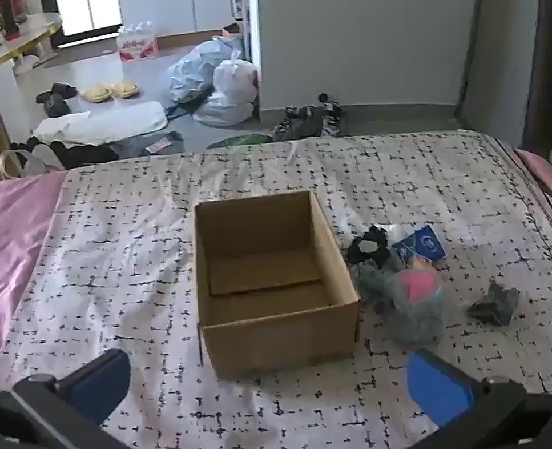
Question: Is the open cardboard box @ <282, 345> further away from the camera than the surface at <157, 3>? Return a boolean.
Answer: False

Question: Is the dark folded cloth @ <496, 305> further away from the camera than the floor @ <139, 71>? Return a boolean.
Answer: False

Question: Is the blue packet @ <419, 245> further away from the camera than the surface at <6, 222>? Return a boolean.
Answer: False

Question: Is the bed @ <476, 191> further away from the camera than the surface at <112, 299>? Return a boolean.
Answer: True

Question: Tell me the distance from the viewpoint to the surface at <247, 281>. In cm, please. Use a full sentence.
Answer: The distance from the camera to the surface at <247, 281> is 54.2 centimeters.

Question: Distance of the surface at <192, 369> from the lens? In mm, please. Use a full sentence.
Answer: From the viewpoint of this photo, the surface at <192, 369> is 449 millimeters away.

